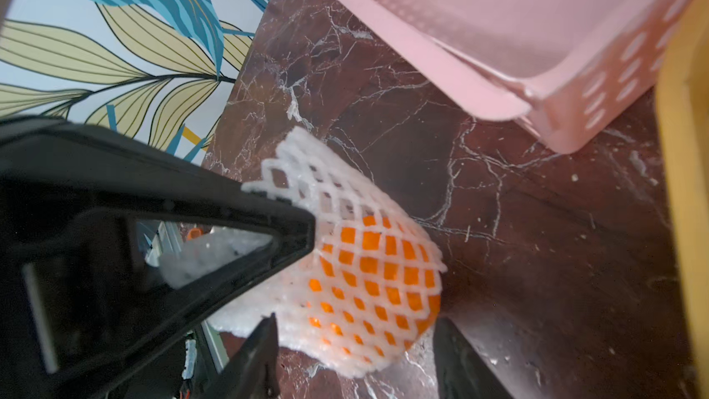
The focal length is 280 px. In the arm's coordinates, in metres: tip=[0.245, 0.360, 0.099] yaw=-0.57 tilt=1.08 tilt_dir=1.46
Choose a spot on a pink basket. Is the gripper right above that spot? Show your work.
Pink basket: at (533, 16)
Where the gripper would land: (399, 330)
Gap right in the picture ≈ 0.077 m
Gap up in the picture ≈ 0.159 m
Picture right, in the arm's axes = (cos(yaw), sin(yaw)) = (cos(-0.57), sin(-0.57)) = (0.842, -0.540)
Picture up, in the arm's axes = (-sin(yaw), cos(yaw)) = (0.540, 0.842)
Move = gap right × picture right + gap up × picture up = 0.077 × (0.842, -0.540) + 0.159 × (0.540, 0.842) = (0.151, 0.092) m
Target = tip + move = (0.245, 0.360) + (0.151, 0.092) = (0.396, 0.452) m
Length of the move = √(0.151² + 0.092²) = 0.177 m
Lined up (within 0.02 m)? 0.177 ≥ 0.02, so no
